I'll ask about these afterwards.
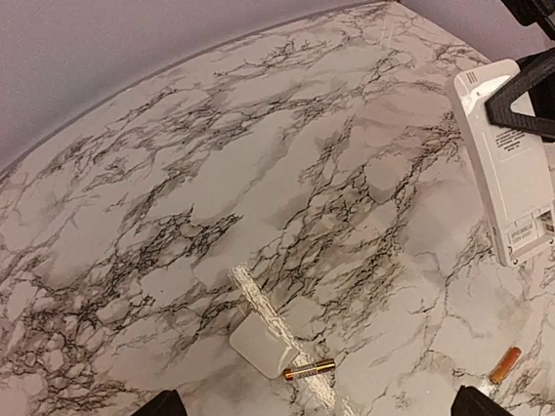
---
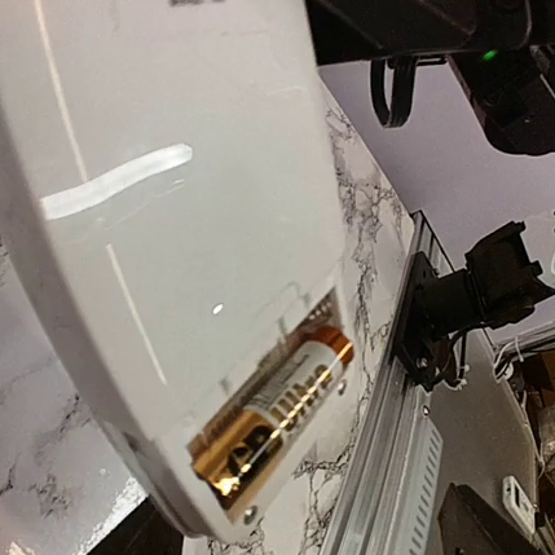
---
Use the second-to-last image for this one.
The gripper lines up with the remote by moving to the right.
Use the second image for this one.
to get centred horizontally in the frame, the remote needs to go right.
